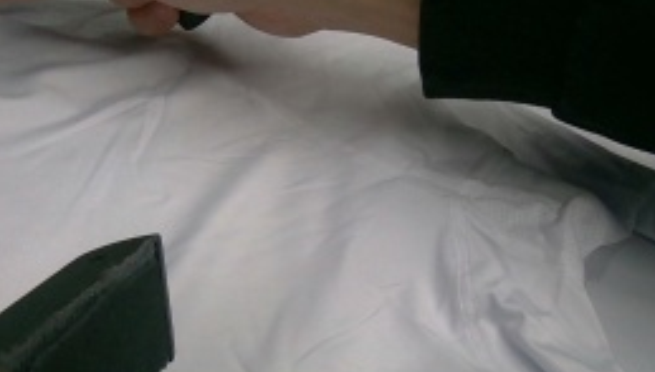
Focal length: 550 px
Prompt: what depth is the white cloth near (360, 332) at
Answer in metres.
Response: 0.176 m or so.

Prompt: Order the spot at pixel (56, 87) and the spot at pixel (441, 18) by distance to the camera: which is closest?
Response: Going with the spot at pixel (441, 18).

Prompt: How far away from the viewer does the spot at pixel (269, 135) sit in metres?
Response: 0.243 m or so.

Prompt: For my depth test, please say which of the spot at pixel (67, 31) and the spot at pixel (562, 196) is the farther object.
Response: The farther one is the spot at pixel (67, 31).

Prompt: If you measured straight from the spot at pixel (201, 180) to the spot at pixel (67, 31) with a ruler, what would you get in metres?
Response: Approximately 0.114 m.

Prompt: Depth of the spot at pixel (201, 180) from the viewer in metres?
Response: Around 0.216 m.

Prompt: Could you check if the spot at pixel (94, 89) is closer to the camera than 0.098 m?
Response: Nope

